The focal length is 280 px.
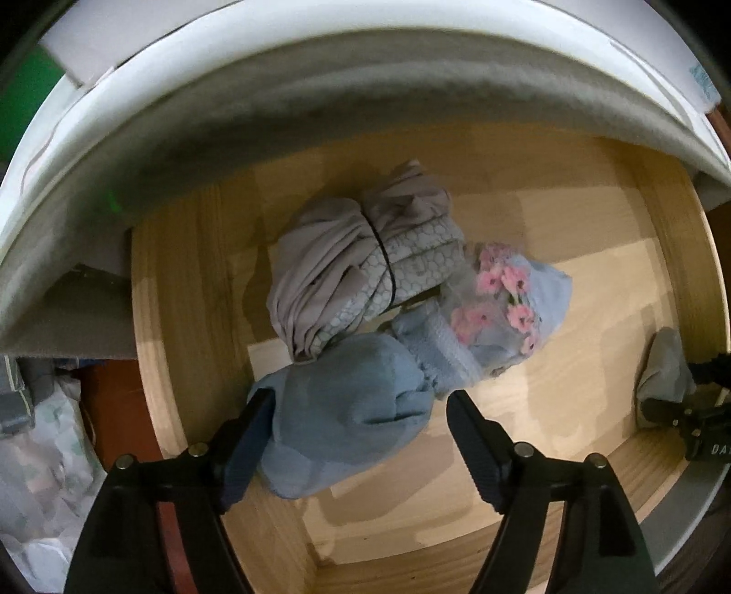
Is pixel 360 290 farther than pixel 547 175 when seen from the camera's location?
No

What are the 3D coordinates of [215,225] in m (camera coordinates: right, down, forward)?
(-0.085, -0.052, 0.144)

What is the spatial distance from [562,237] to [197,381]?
228 millimetres

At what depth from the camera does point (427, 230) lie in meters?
0.104

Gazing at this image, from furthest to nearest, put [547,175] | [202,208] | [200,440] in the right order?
[547,175]
[202,208]
[200,440]

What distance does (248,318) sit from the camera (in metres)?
0.151

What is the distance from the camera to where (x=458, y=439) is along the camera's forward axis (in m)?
0.098

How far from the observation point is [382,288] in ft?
0.363

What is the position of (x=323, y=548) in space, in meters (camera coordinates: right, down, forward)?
(-0.024, 0.151, 0.133)

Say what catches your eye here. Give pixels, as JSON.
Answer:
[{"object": "white panel", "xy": [320, 68]}]

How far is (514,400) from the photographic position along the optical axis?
0.143 m

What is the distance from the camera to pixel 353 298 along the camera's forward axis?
0.108 metres

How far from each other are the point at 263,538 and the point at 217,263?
14.2cm

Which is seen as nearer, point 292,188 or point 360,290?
point 360,290

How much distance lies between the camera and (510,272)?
0.100 meters

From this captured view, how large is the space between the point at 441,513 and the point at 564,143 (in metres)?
0.303

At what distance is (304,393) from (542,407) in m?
0.144

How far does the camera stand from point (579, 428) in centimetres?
13.9
